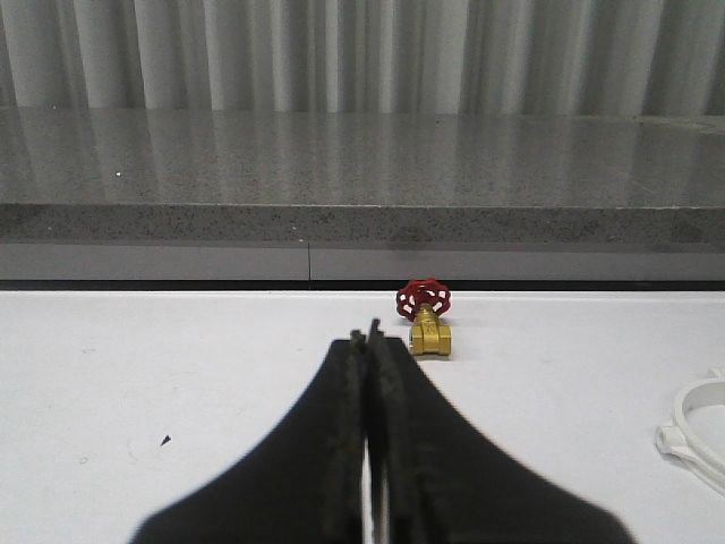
The range from the camera to the surface at (128, 76) is 112.4 centimeters.
From the viewpoint of this photo, the surface at (659, 277) is 60.3 centimeters away.
As for the surface at (496, 419) and the surface at (28, 322), the farther away is the surface at (28, 322).
Between the surface at (68, 512) and the surface at (267, 277), the more distant from the lens is the surface at (267, 277).
